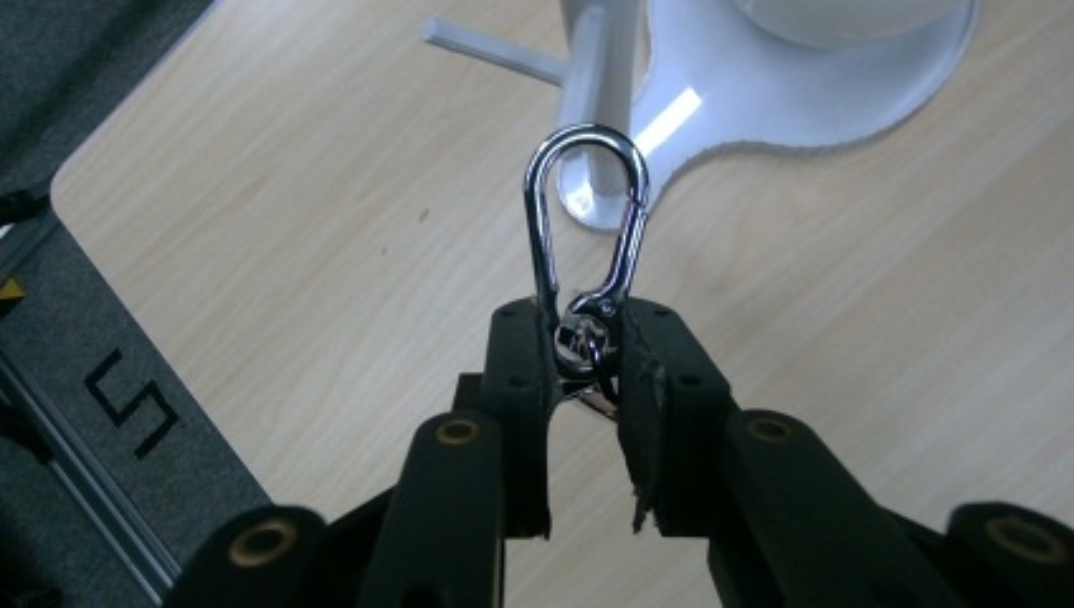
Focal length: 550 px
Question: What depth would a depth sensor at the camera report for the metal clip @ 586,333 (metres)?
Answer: Estimated at 0.116 metres.

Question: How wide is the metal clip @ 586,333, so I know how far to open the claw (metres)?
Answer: Looks like 0.022 metres.

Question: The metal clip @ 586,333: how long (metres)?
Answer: I'd say 0.051 metres.

